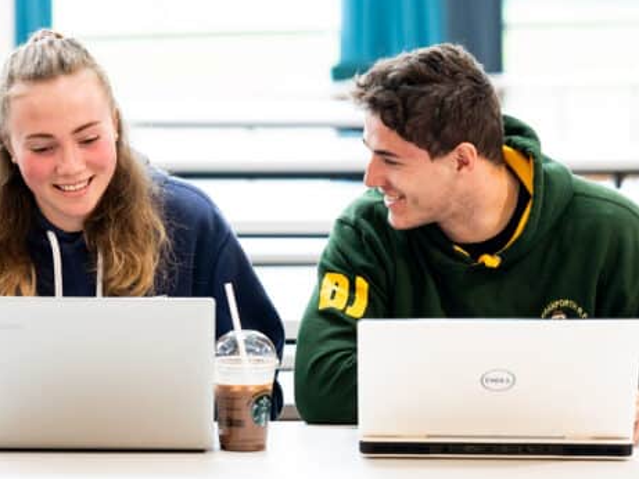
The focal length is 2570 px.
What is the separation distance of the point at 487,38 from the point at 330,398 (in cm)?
994

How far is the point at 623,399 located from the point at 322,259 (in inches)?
34.4

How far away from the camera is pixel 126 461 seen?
3017 millimetres

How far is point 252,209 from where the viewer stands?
629 cm

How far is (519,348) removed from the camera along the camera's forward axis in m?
2.88

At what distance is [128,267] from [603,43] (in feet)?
34.2

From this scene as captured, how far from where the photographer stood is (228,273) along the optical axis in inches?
154

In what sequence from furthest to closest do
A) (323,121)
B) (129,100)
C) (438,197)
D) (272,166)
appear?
1. (129,100)
2. (323,121)
3. (272,166)
4. (438,197)

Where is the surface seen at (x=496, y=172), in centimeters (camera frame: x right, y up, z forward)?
(25, 10, 363)

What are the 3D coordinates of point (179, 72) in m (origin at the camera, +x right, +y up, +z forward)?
(-0.73, 0.87, 13.40)

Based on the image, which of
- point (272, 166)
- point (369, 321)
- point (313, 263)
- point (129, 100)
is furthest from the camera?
point (129, 100)

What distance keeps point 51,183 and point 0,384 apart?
67 centimetres

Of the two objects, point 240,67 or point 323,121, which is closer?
point 323,121

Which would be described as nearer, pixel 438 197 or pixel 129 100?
pixel 438 197

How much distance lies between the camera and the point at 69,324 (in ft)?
9.67

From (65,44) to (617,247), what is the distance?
0.84m

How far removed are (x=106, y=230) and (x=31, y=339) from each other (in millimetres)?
793

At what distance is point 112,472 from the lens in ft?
9.66

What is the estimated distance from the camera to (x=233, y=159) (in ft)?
23.6

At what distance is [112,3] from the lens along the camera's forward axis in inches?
518

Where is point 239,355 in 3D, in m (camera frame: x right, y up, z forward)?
(-0.10, -0.14, 3.13)

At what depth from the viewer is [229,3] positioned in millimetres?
13321

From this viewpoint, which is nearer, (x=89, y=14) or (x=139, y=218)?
(x=139, y=218)
